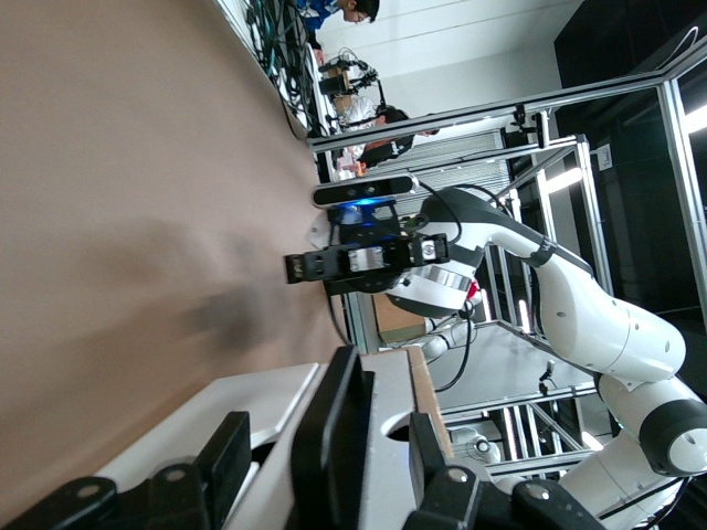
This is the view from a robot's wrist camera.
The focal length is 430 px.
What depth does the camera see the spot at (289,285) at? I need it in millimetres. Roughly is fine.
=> 809
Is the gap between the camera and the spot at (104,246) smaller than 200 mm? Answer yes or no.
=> no
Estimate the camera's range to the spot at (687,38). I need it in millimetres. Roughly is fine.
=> 1335
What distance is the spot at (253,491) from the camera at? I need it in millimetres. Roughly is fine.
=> 193
